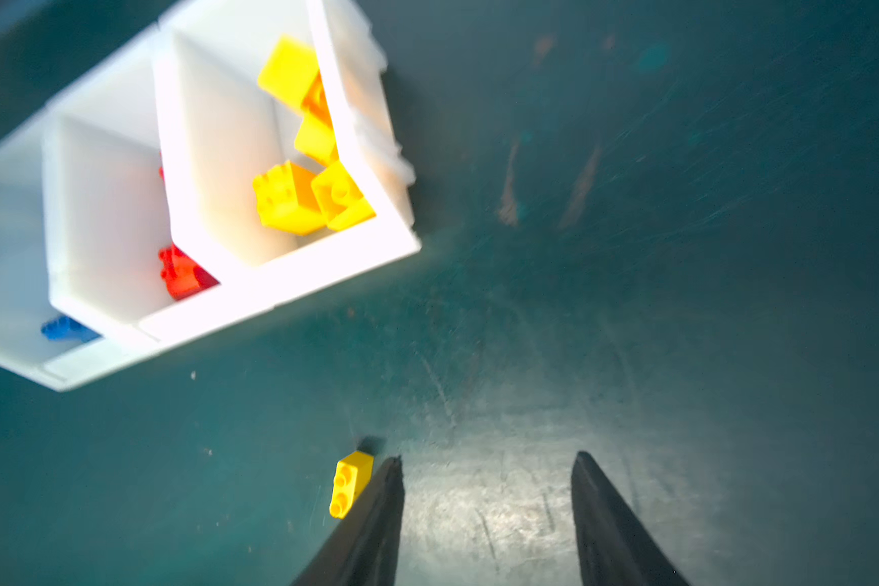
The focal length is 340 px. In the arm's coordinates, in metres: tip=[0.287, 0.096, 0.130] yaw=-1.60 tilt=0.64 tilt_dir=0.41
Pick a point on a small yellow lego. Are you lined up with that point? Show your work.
Small yellow lego: pixel (287, 205)
Where the gripper would land if lowered straight down: (534, 393)
Offset right in the picture ≈ -0.155 m
Offset up in the picture ≈ 0.114 m
Picture right, in the arm's axes = (cos(yaw), sin(yaw)) = (cos(-1.60), sin(-1.60)) = (-0.029, -1.000)
Picture up, in the arm's axes = (-sin(yaw), cos(yaw)) = (1.000, -0.029)
Move = offset right × picture right + offset up × picture up = -0.155 × (-0.029, -1.000) + 0.114 × (1.000, -0.029) = (0.118, 0.152) m
Target = tip + move = (0.287, 0.096) + (0.118, 0.152) = (0.405, 0.248) m
Length of the move = √(0.118² + 0.152²) = 0.192 m
Lined up (within 0.02 m)? 0.192 ≥ 0.02, so no
